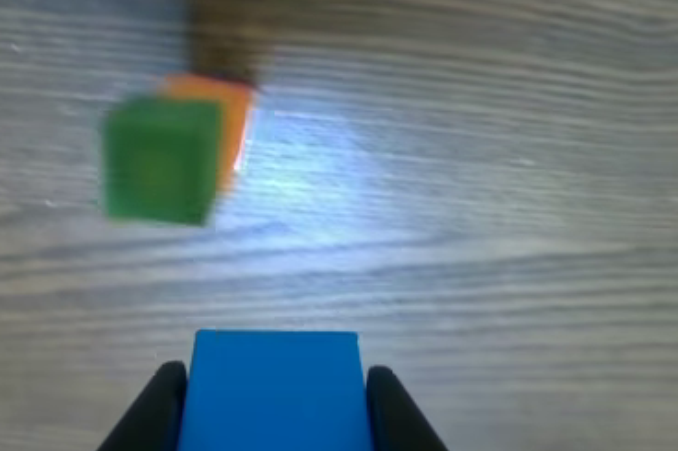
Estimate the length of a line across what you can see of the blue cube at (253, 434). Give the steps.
Real size ≈ 2.5 cm
Opposite edges: (181, 434), (369, 434)
Size in pixels = 369 - 181 = 188 px
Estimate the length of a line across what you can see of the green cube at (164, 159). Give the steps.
Real size ≈ 2.6 cm
Opposite edges: (103, 155), (215, 164)
Size in pixels = sqrt((215 - 103)^2 + (164 - 155)^2) = 112 px
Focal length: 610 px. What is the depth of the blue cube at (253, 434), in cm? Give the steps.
Depth = focal length * real size / size in pixels = 610 * 2.5 / 188 = 8.1 cm
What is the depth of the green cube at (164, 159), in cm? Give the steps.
Depth = focal length * real size / size in pixels = 610 * 2.6 / 112 = 14.2 cm
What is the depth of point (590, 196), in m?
0.25
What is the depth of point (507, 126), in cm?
23.8
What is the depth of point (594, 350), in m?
0.27
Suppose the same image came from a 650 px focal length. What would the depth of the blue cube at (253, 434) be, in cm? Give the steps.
Depth = focal length * real size / size in pixels = 650 * 2.5 / 188 = 8.6 cm
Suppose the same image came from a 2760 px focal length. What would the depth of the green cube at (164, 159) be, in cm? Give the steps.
Depth = focal length * real size / size in pixels = 2760 * 2.6 / 112 = 64.1 cm
